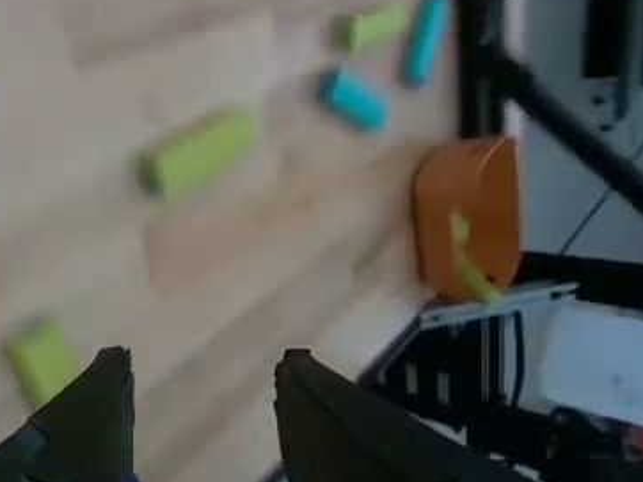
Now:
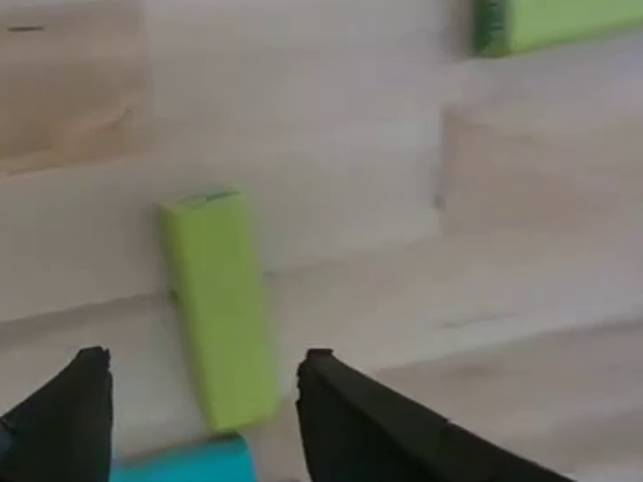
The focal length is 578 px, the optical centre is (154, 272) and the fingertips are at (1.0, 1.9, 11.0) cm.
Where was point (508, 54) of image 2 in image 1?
[166, 192]
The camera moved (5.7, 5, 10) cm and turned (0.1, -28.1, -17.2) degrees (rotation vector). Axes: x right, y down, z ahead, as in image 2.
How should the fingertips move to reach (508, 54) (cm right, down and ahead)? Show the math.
Same point in image 1: (166, 192)
Lens distortion: small
Corrected for the turn = (166, 192) rotated by (-0.1, 28.1, 17.2) degrees = (502, 236)
Disparity in y = 236 - 54 = 182 px
Pixels from centre = 236 - 272 = -36 px
Depth = (focal length × move down - pixels from centre × move ahead) / disparity = (578 × 5 - (-36) × 10) / 182 = (2890 - (-360)) / 182 = 3250 / 182 = 17.9 cm
Right of the camera ≈ 11.1 cm
Down from the camera ≈ -6.9 cm
Offset = (right, down, depth) - fingertips = (11.1, -6.9, 17.9) - (1.0, 1.9, 11.0) = (10.1, -8.8, 6.9) cm
Between the fingers? no
